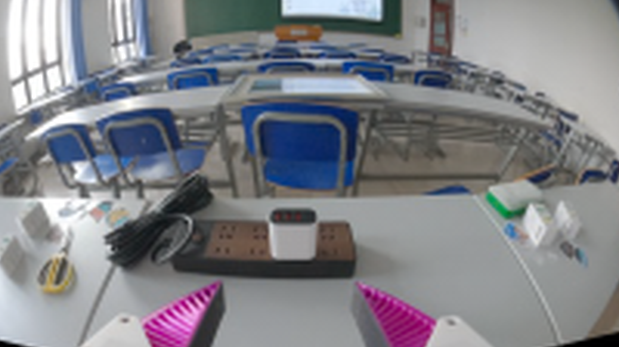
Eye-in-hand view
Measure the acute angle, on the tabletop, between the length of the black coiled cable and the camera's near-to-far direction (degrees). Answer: 23°
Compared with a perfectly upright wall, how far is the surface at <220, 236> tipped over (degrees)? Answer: 89°
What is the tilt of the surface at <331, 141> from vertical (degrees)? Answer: 10°
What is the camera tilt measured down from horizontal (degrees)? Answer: 30°
